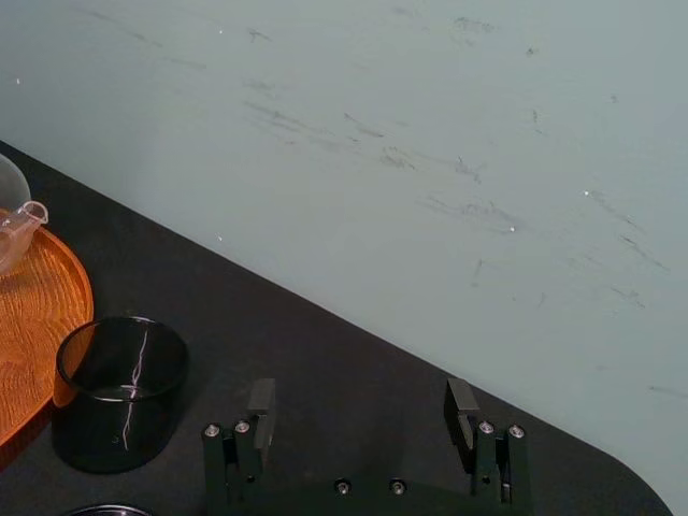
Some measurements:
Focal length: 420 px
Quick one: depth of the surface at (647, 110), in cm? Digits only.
30.8
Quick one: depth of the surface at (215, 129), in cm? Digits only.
42.0
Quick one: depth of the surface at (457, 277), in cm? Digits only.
39.4
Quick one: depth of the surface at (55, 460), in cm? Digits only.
22.5
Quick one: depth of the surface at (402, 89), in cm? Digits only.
35.5
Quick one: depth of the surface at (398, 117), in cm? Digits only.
36.4
